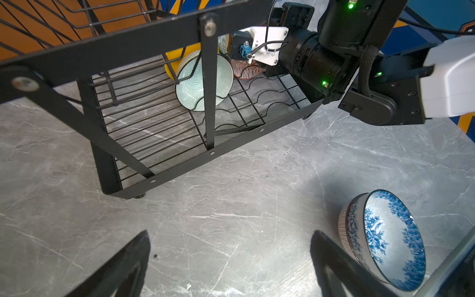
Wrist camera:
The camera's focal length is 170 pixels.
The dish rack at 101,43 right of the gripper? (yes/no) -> No
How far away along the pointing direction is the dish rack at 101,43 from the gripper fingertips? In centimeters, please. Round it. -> Approx. 4 centimeters.
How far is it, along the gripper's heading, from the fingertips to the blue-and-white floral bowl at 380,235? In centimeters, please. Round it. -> Estimated 12 centimeters.
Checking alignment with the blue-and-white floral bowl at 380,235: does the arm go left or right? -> My answer: right.
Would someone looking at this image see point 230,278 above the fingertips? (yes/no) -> No.
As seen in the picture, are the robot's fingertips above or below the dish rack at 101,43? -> The robot's fingertips appear below the dish rack at 101,43 in the picture.
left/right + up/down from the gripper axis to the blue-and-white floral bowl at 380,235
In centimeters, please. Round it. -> Move 25 centimeters right and 16 centimeters down.
